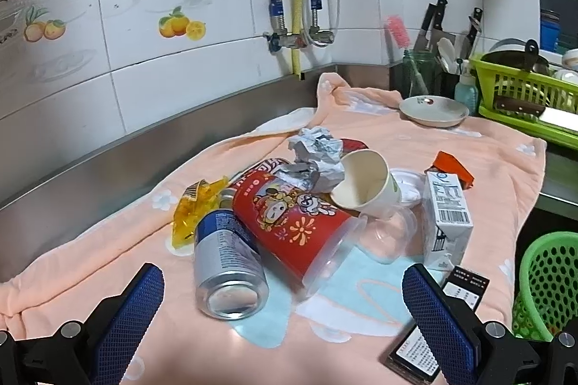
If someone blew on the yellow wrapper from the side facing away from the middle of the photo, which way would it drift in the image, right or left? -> Right
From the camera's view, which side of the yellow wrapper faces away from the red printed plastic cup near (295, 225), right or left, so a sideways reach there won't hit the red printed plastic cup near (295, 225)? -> Left
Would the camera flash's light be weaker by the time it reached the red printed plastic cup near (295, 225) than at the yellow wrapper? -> No
